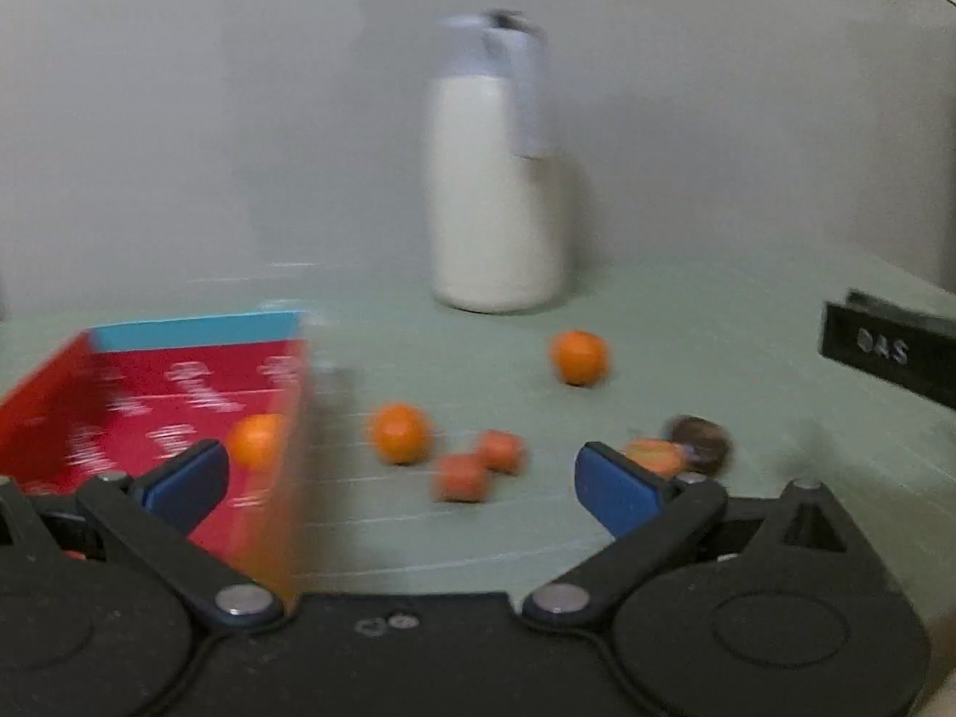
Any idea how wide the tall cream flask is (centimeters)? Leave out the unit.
11.5

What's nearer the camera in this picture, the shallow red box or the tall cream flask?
shallow red box

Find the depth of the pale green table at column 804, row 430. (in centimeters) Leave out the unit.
24.5

